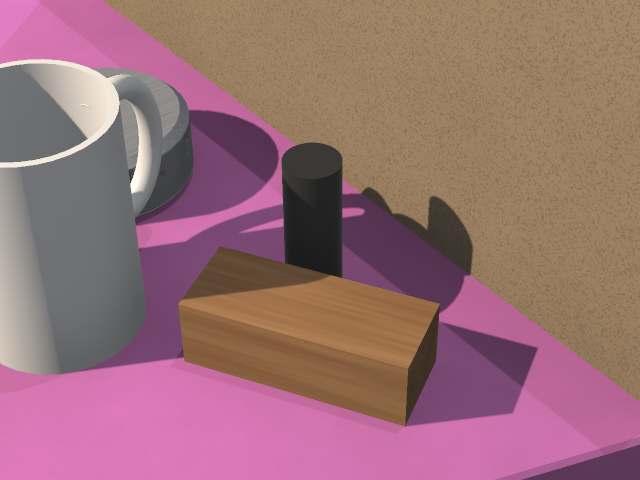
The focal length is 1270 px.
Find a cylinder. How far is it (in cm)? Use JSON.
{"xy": [313, 207], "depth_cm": 50.6}
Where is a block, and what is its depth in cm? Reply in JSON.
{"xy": [310, 334], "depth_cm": 47.5}
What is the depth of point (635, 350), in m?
0.479
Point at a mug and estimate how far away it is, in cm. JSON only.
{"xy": [70, 214], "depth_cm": 45.8}
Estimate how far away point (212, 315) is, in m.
0.485
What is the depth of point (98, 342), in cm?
50.1
